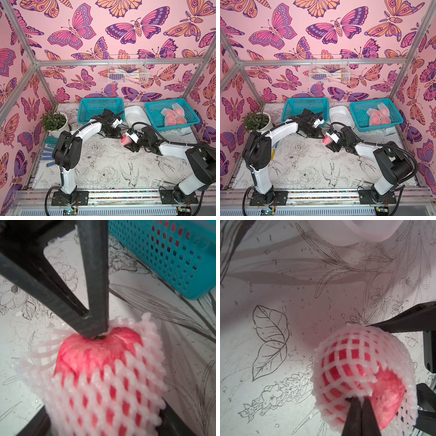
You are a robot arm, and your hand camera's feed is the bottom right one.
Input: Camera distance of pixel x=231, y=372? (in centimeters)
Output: Close to 15.4 cm.
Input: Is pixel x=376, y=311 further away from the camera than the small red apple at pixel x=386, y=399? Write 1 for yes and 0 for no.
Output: 1
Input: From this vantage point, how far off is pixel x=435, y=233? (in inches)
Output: About 10.8 in from the camera.
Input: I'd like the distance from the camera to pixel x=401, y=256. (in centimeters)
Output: Approximately 23.4 cm.
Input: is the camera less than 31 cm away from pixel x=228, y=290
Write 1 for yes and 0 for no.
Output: 1
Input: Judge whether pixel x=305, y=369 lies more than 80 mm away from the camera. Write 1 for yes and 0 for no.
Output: 1
